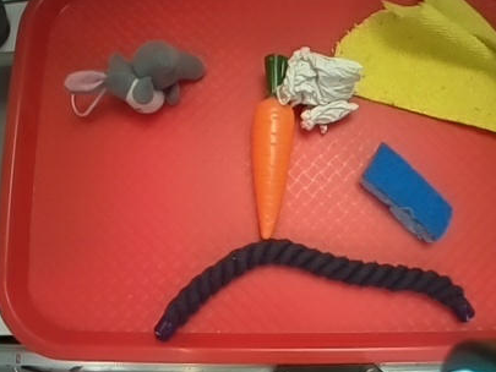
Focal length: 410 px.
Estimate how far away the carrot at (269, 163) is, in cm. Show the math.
Physical size ≈ 12.5 cm
Edges: (263, 237), (278, 56)
Size in pixels = sqrt((278 - 263)^2 + (237 - 56)^2) = 182 px
Depth = focal length * physical size / size in pixels = 410 * 12.5 / 182 = 28.2 cm
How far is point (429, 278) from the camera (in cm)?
27.9
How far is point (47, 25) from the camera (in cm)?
29.7
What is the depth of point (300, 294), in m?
0.283
